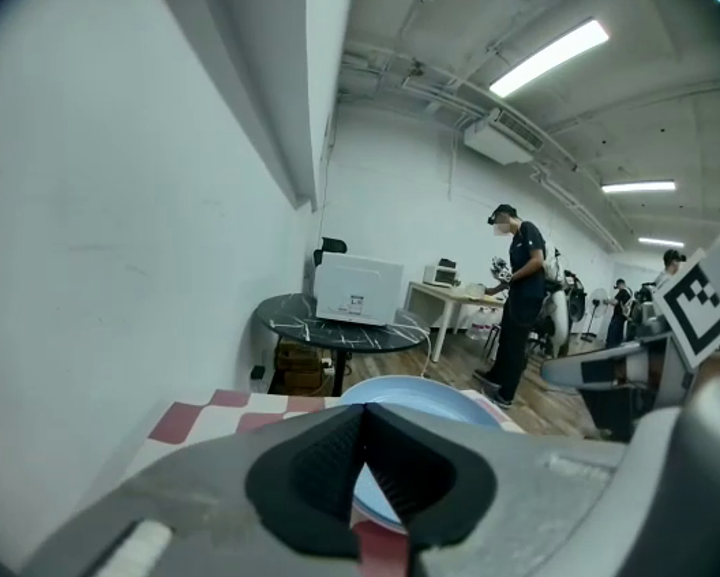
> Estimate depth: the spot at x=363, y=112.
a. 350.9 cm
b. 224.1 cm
b. 224.1 cm
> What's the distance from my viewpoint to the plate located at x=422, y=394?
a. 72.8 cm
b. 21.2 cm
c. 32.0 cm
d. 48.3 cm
c. 32.0 cm
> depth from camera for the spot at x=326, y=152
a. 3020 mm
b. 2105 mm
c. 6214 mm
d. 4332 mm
b. 2105 mm
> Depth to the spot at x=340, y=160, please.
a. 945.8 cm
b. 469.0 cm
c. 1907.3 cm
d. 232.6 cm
d. 232.6 cm
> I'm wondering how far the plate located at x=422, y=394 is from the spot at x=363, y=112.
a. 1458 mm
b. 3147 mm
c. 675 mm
b. 3147 mm
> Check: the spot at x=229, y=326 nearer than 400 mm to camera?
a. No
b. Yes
a. No
